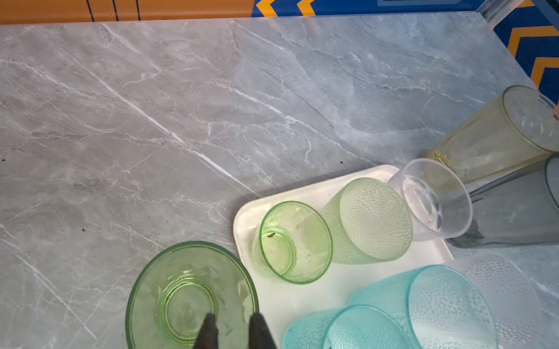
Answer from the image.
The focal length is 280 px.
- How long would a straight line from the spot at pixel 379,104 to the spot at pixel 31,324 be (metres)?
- 0.542 m
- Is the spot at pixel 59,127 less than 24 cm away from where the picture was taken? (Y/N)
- N
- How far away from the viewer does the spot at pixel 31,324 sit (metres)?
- 0.241 m
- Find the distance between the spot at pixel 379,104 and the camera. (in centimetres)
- 50.5 cm
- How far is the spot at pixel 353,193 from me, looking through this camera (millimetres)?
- 292 mm
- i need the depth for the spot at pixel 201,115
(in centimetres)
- 38.9 cm
